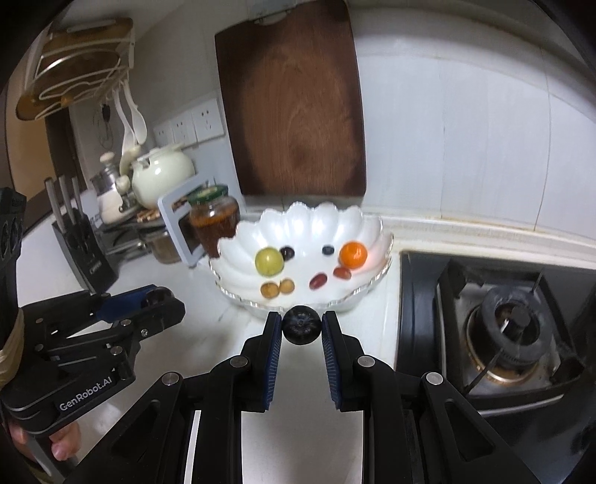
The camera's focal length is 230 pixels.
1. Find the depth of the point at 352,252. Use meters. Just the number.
0.348
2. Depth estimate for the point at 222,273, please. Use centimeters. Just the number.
33.4
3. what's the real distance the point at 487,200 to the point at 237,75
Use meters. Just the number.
0.534
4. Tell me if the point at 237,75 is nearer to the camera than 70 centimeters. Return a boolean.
True
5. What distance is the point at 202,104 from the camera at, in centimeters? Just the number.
40.0
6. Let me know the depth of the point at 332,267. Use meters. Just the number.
0.378
